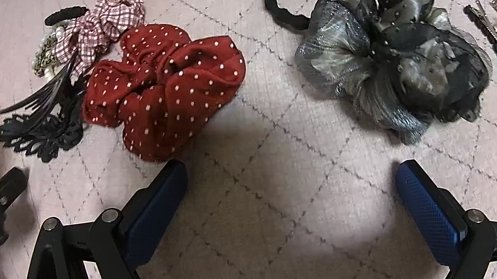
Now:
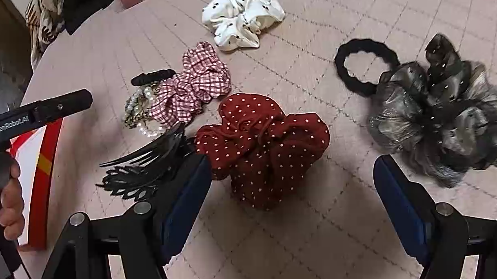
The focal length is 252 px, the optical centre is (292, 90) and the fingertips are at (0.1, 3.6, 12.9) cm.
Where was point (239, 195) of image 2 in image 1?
[128, 144]
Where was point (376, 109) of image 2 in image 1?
[308, 39]
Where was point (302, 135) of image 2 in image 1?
[209, 65]
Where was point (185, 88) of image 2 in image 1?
[93, 21]
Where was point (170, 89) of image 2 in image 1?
[78, 24]
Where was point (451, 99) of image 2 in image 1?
[412, 21]
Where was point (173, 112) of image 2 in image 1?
[77, 51]
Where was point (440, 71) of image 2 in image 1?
out of view
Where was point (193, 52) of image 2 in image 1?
out of view
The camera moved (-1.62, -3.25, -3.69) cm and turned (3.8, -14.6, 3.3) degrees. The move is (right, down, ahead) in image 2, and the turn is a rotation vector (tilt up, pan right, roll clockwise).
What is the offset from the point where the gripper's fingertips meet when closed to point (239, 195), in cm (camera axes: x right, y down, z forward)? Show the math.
Same point in image 1: (128, 144)
Lens distortion: noticeable, but triangulation still works here
With the camera's turn undone = (128, 144) rotated by (-3.8, 14.6, -3.3) degrees = (209, 161)
Shift in y = 161 - 195 = -34 px
Pixels from centre = 161 - 90 = 71 px
Depth = (focal length * move down - pixels from centre * move ahead) / shift = (252 * (-3.25) - 71 * (-3.69)) / (-34) = (-819 - (-261.99)) / (-34) = -557.01 / (-34) = 16.4 cm
Right of the camera ~ -3.8 cm
Down from the camera ~ 7.5 cm
Offset = (right, down, depth) - fingertips = (-3.8, 7.5, 16.4) - (0.1, 3.6, 12.9) = (-3.9, 3.9, 3.5) cm
Would closing now pinch that exact spot? no
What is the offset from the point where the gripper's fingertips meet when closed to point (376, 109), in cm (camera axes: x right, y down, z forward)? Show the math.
Same point in image 1: (308, 39)
Lens distortion: small
With the camera's turn undone = (308, 39) rotated by (-3.8, 14.6, -3.3) degrees = (372, 51)
Shift in y = 51 - 109 = -58 px
Pixels from centre = 51 - 90 = -39 px
Depth = (focal length * move down - pixels from centre * move ahead) / shift = (252 * (-3.25) - (-39) * (-3.69)) / (-58) = (-819 - 143.91) / (-58) = -962.91 / (-58) = 16.6 cm
Right of the camera ~ 5.8 cm
Down from the camera ~ 1.3 cm
Offset = (right, down, depth) - fingertips = (5.8, 1.3, 16.6) - (0.1, 3.6, 12.9) = (5.7, -2.3, 3.7) cm
Would closing now pinch that exact spot? no
